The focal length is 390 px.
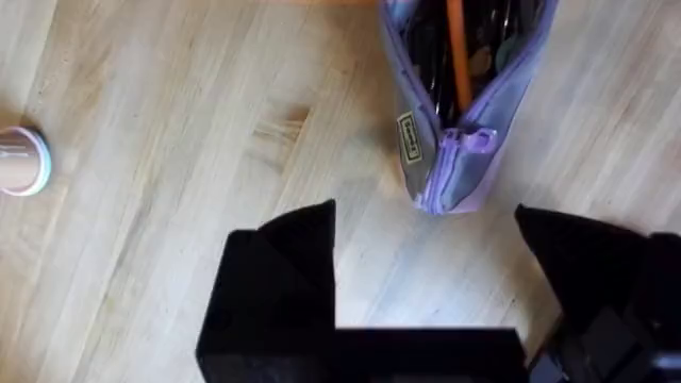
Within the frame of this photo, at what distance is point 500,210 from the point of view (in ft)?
1.144

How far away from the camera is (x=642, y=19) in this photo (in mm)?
314

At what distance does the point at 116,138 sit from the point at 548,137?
0.440 metres

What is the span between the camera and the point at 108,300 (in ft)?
1.475

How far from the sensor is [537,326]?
0.350m

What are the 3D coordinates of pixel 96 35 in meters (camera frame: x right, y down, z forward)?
(-0.266, -0.176, 0.428)

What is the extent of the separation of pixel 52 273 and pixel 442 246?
17.87 inches

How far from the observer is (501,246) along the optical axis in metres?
0.351

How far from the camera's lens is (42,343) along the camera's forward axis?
1.557 ft

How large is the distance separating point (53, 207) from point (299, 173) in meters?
0.308

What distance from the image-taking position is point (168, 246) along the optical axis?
1.401 ft

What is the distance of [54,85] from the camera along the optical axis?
445 mm

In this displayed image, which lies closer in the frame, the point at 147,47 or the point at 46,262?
the point at 147,47

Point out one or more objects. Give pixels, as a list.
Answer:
- orange shaft (459, 53)

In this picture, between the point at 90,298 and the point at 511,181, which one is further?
the point at 90,298

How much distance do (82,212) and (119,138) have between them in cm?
10.0

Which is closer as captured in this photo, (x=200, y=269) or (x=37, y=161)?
(x=200, y=269)

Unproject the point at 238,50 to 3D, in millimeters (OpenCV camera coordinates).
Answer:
(-100, -147, 392)
